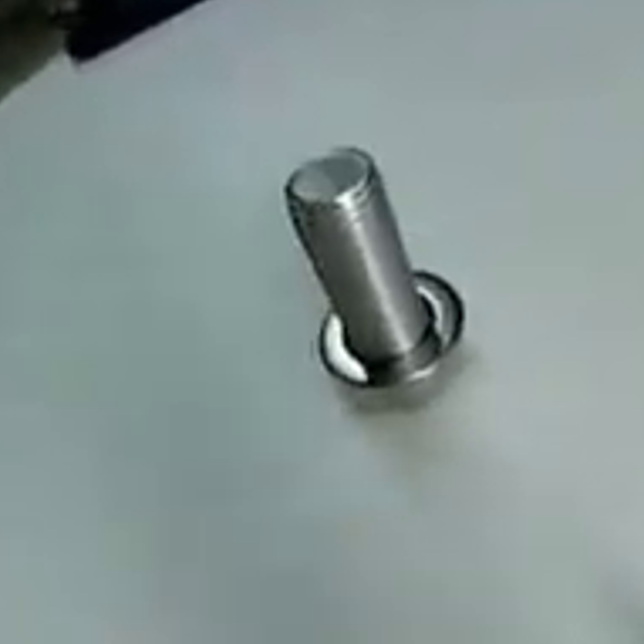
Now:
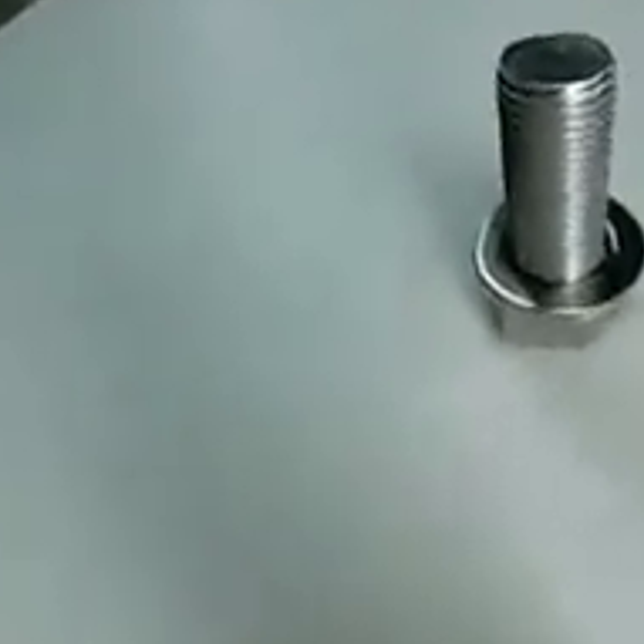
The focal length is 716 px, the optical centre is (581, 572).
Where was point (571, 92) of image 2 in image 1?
[345, 200]
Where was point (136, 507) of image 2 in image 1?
[75, 583]
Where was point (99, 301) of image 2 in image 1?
[39, 407]
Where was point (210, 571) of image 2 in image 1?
[133, 633]
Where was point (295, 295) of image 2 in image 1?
[191, 390]
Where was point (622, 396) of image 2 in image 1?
[457, 451]
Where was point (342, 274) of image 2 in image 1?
[228, 369]
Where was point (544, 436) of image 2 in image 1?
[391, 495]
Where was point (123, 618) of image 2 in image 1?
out of view
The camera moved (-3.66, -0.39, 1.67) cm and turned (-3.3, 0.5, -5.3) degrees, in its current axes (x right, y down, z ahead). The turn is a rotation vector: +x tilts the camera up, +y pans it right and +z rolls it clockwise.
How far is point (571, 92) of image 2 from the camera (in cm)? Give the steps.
Match in image 1: (345, 200)
Lens distortion: too large to triangulate
Depth by eye ≈ 9.2 cm
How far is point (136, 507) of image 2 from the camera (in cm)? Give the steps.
Match in image 1: (75, 583)
Lens distortion: too large to triangulate
Depth by eye ≈ 14.1 cm
